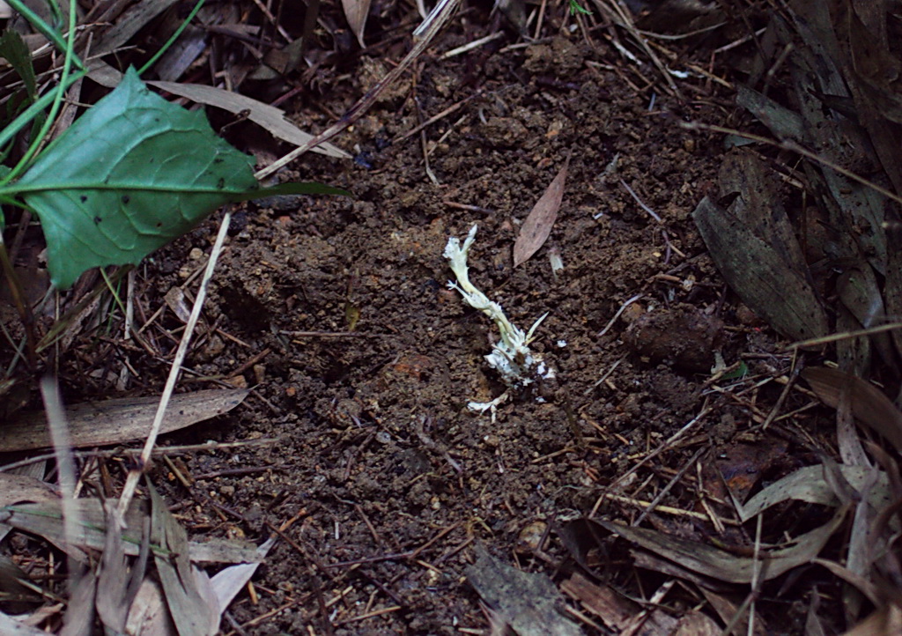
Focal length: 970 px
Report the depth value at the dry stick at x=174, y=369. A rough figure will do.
14 in
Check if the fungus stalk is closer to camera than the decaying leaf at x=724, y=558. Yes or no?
no
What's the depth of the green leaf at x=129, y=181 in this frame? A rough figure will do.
13 in
